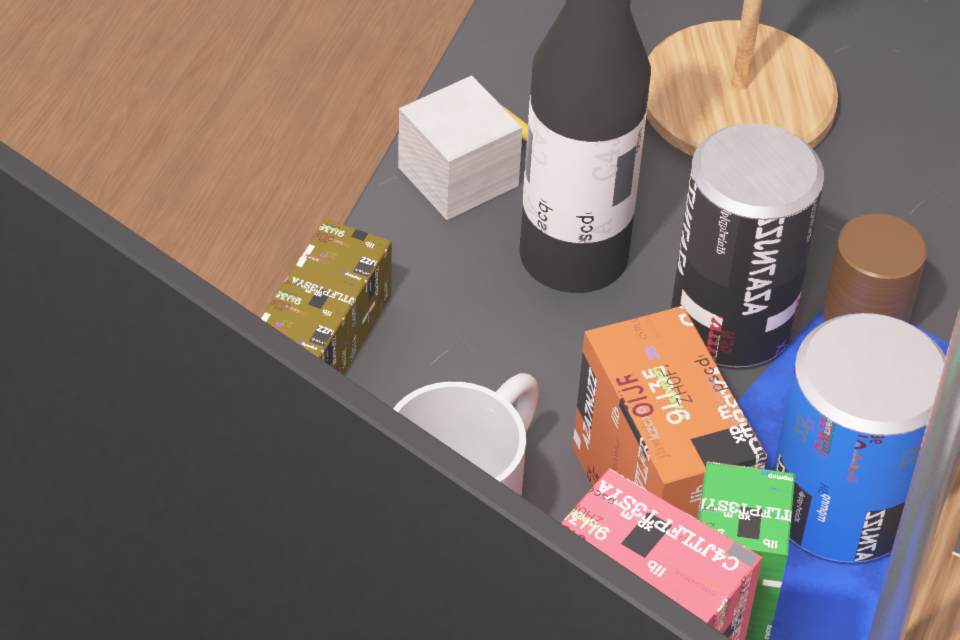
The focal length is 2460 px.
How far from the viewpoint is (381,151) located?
2.424 m

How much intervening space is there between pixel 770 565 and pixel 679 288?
0.292 metres

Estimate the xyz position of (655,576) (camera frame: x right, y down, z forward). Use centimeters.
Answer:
(6.9, 10.0, 96.2)

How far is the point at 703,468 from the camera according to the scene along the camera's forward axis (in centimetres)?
113.4

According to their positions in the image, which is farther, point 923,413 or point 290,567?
point 923,413

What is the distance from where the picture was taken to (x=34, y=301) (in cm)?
75.1

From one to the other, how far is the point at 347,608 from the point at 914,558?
0.410m

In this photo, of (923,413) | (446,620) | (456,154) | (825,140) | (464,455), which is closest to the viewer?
(446,620)

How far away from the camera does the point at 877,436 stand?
44.66 inches

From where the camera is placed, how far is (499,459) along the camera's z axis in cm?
120.9

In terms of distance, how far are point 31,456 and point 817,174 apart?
1.707ft

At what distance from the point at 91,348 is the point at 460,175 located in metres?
0.607

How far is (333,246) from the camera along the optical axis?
1.281 metres

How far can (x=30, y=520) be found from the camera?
859 mm

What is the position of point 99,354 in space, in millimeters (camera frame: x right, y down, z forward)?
(-115, 10, 743)

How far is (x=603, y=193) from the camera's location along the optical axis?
1.269m

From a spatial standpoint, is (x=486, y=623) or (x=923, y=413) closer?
(x=486, y=623)
